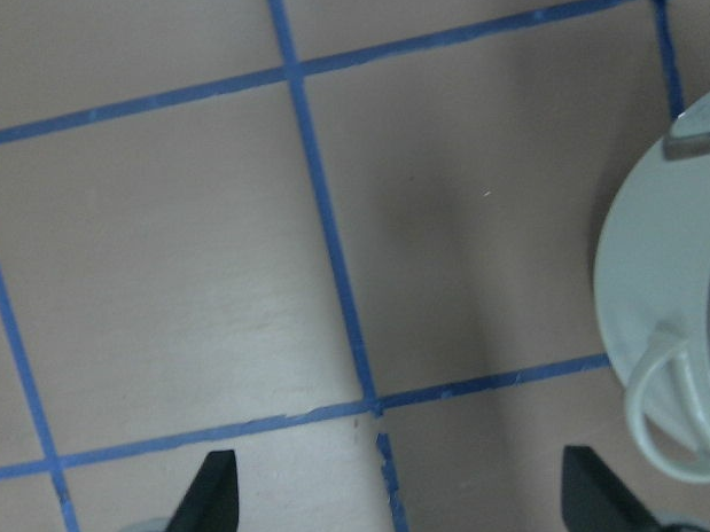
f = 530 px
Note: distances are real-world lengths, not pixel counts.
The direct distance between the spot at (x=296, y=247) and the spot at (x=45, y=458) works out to 24.1 centimetres.
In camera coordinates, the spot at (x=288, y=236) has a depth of 36.5 centimetres.
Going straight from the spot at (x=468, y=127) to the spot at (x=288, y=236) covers 14.1 centimetres.
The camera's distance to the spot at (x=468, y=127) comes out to 35.5 centimetres.
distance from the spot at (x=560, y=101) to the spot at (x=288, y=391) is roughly 27.0 centimetres
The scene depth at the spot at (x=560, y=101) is 35.2 centimetres.
